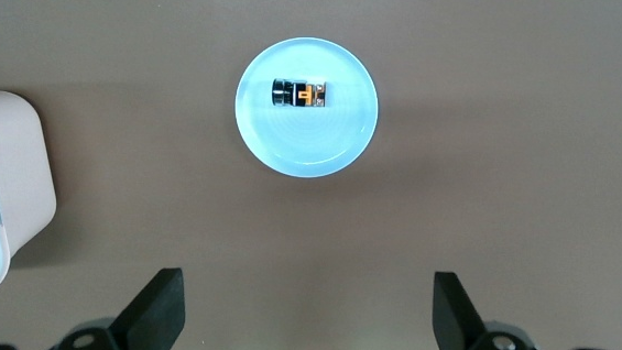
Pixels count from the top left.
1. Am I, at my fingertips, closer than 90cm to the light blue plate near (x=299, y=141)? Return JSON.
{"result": true}
